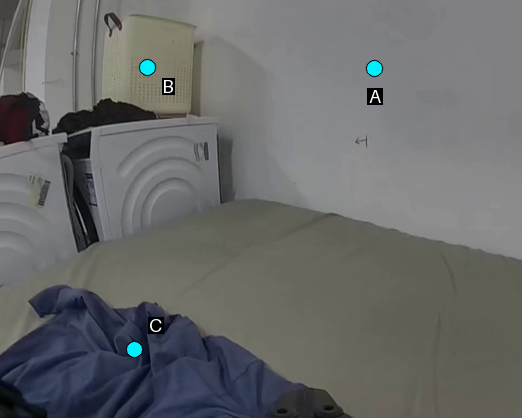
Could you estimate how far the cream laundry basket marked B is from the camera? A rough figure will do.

Roughly 1211 mm.

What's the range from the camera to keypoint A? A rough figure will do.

Its depth is about 932 mm.

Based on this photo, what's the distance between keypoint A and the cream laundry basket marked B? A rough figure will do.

approx 921 mm

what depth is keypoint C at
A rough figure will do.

356 mm.

